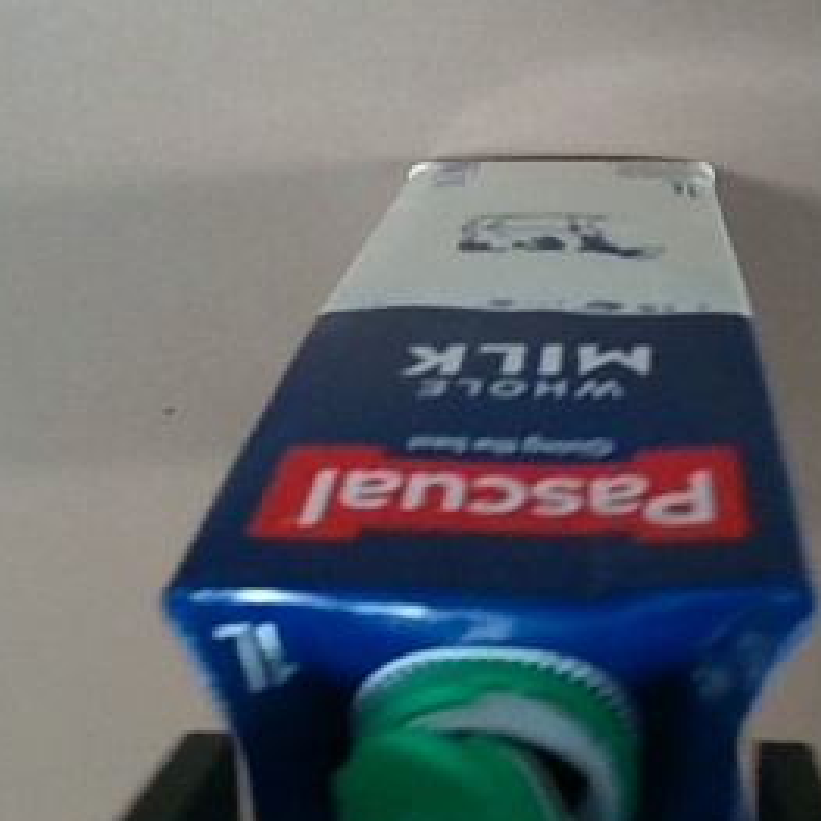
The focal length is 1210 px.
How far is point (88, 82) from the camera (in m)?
0.290
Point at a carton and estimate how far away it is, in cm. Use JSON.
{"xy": [516, 438], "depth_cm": 15.3}
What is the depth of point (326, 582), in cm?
12.4
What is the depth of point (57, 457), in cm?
33.1
